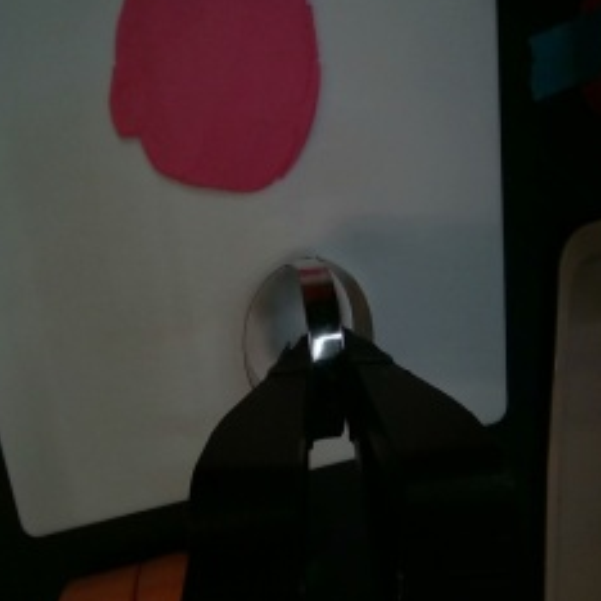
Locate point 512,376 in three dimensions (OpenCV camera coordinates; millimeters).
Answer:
(118, 32, 221)

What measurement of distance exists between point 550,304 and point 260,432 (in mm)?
197

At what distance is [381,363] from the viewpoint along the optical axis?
0.11m

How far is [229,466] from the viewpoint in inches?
2.97

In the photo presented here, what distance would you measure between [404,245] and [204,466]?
0.15 meters

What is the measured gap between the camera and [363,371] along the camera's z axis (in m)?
0.11

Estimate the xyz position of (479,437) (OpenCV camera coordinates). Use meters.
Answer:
(0.035, 0.020, 0.078)

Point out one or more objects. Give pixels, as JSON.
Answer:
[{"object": "white cutting board", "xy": [83, 265]}, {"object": "flat pink dough", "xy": [222, 86]}, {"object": "round metal cutter", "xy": [317, 312]}]

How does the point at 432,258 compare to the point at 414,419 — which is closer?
the point at 414,419

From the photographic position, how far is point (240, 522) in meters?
0.07

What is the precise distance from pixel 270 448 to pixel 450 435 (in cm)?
3.6

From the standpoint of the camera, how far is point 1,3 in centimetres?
17.5

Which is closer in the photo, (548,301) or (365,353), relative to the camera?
(365,353)

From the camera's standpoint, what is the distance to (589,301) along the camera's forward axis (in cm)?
21.6

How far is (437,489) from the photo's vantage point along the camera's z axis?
71 millimetres

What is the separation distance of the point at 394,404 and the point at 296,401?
2.3 cm

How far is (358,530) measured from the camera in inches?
8.73

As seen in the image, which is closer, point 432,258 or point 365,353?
point 365,353
